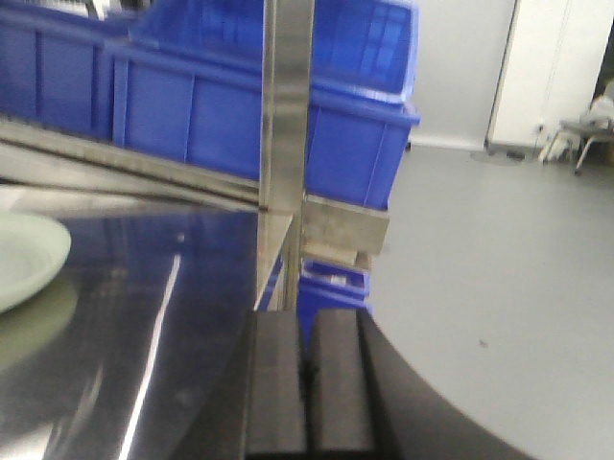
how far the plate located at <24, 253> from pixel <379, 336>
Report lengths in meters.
0.458 meters
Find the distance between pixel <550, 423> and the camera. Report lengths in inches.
54.6 inches
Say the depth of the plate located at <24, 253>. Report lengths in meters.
0.460 meters
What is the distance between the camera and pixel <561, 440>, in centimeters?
132.8 centimeters
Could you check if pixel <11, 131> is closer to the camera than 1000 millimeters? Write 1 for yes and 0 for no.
1
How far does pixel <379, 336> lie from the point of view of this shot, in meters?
0.103 meters
